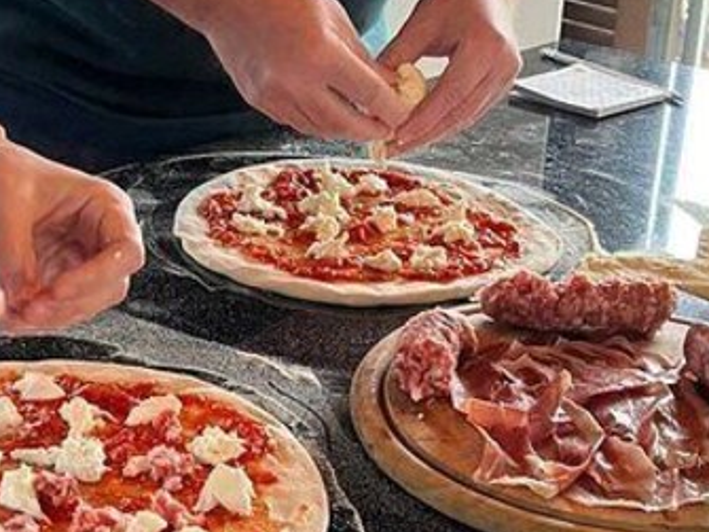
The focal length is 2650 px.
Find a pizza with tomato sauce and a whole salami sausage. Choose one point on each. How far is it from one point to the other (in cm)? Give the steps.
Pizza with tomato sauce: pixel (43, 505), depth ~ 141.5 cm
Whole salami sausage: pixel (578, 306), depth ~ 156.4 cm
Difference in the image plane ~ 31.9 cm
Depth difference = 156.4 - 141.5 = 14.9 cm
Distance = sqrt(difference in the image plane**2 + depth difference**2) = sqrt(31.9**2 + 14.9**2) = 35.2 cm
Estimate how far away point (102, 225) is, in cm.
144.8
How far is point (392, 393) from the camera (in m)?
1.503
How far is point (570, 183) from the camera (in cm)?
188.7
